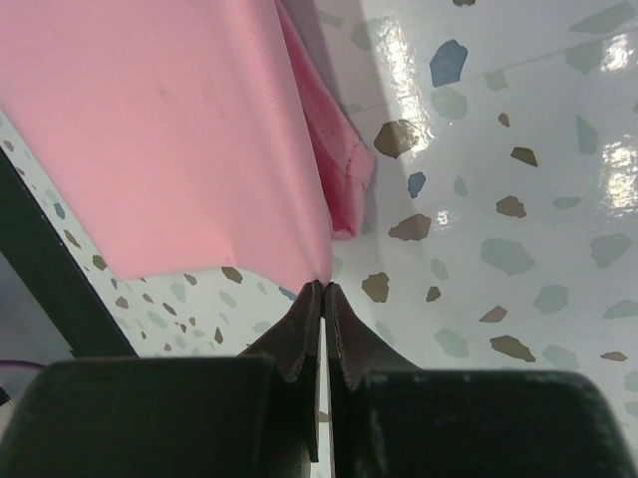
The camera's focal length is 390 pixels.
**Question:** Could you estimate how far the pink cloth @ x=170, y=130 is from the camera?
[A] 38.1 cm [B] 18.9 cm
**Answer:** B

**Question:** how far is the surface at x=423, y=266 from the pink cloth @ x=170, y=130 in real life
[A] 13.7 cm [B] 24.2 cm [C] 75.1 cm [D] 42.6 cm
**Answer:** A

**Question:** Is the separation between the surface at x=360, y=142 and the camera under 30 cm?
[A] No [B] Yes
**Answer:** B

